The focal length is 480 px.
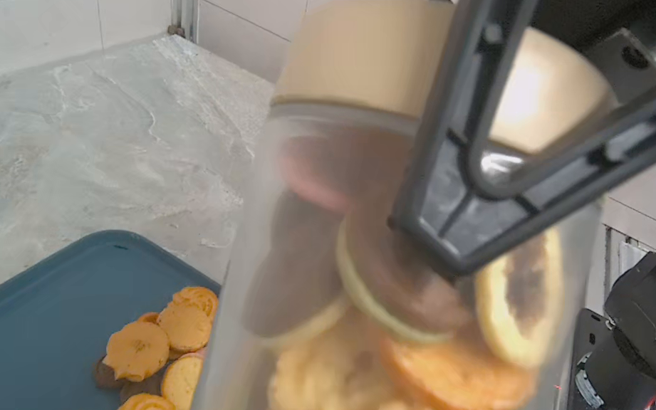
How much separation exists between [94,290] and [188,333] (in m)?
0.098

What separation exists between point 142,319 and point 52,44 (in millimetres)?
468

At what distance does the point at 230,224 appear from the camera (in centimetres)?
50.4

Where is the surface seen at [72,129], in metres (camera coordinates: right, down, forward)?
(-0.276, -0.077, 0.567)

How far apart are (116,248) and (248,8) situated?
489 mm

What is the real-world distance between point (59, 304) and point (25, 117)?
0.859 ft

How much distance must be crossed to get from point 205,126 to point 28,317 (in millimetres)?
306

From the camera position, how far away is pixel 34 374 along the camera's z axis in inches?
13.79

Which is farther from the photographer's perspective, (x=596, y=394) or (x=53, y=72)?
(x=53, y=72)

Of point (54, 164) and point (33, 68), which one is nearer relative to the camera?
point (54, 164)

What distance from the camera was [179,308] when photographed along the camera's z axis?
0.377m

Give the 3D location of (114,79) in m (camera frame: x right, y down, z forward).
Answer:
(-0.273, -0.153, 0.666)

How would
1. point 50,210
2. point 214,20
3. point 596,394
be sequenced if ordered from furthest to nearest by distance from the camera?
point 214,20 → point 50,210 → point 596,394

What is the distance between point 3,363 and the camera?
35.3cm

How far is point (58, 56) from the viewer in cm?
69.4

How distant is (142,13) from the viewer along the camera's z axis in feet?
2.577

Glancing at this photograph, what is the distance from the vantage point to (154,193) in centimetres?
51.6

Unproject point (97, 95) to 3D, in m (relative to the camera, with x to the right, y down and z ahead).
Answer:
(-0.278, -0.126, 0.629)

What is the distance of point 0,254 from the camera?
1.392ft

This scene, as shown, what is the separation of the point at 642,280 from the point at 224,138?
18.97 inches

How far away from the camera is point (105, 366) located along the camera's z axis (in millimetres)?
346

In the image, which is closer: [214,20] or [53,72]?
[53,72]

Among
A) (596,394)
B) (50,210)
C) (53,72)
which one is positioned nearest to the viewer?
(596,394)
